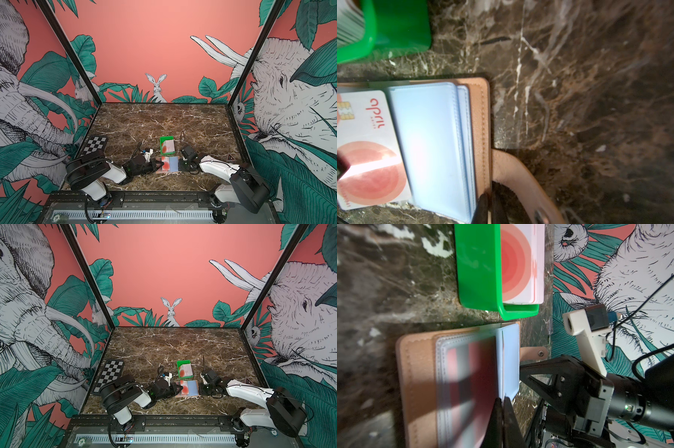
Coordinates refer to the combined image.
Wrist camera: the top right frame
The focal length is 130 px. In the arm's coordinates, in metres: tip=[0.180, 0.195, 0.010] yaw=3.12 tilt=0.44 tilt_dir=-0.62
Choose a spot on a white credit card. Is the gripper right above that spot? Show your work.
White credit card: at (361, 148)
Spot straight below the gripper: (489, 199)
Offset right in the image ≈ -0.081 m
Offset up in the image ≈ 0.034 m
Image right, in the arm's axes = (cos(yaw), sin(yaw)) = (cos(3.12), sin(3.12)) = (-1.000, 0.022)
Image up, in the arm's axes = (-sin(yaw), cos(yaw)) = (-0.022, -1.000)
Move = offset right * image right + offset up * image up = -0.081 * (-1.000, 0.022) + 0.034 * (-0.022, -1.000) = (0.080, -0.036) m
Target = tip + move = (0.180, 0.195) + (0.080, -0.036) = (0.260, 0.159) m
Distance to move = sqrt(0.080^2 + (-0.036)^2) = 0.088 m
Lined up (within 0.02 m)? 0.088 >= 0.02, so no
